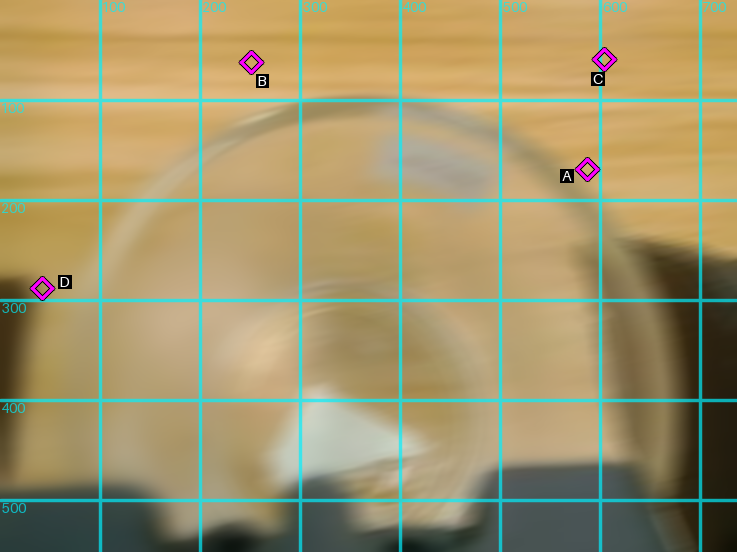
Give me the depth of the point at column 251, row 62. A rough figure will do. 19 cm
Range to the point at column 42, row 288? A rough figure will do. 17 cm
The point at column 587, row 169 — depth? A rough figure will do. 18 cm
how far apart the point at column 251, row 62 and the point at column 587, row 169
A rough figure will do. 9 cm
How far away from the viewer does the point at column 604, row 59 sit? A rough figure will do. 19 cm
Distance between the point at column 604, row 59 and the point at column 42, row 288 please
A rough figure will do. 15 cm
